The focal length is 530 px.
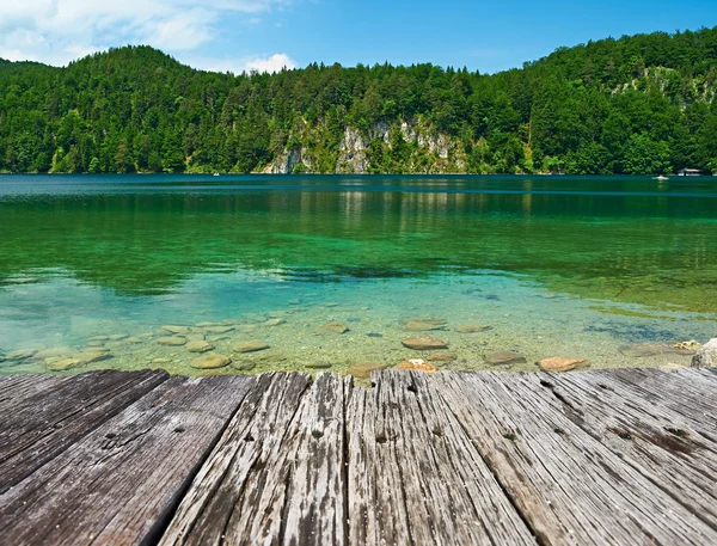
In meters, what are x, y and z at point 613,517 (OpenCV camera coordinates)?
(1.26, 1.21, 2.62)

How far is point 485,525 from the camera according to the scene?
8.30 ft

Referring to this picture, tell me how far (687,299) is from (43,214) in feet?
170

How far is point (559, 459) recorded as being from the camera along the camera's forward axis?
10.6 ft

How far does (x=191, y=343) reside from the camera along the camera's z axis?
1246 centimetres

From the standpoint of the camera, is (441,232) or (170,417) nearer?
(170,417)

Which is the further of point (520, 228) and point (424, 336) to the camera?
point (520, 228)

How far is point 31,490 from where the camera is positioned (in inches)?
108

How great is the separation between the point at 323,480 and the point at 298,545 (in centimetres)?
55

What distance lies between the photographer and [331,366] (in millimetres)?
10852

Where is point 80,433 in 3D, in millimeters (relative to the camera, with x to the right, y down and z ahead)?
(-1808, 1042, 3459)

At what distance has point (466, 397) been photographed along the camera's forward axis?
423 centimetres

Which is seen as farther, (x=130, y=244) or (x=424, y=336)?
(x=130, y=244)

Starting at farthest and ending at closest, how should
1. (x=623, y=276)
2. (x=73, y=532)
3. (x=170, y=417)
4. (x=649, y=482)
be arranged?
(x=623, y=276), (x=170, y=417), (x=649, y=482), (x=73, y=532)

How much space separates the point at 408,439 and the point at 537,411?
3.79ft

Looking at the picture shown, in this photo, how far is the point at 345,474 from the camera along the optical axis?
2.97 metres

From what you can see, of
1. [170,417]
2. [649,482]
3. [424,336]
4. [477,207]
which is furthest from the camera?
[477,207]

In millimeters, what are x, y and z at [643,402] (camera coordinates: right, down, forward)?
(2239, 1014, 4176)

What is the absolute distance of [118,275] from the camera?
2117 centimetres

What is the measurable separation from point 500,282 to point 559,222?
28.3 meters

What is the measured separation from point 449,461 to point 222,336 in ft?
35.2

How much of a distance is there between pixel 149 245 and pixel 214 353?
2065cm

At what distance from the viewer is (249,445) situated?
3301mm
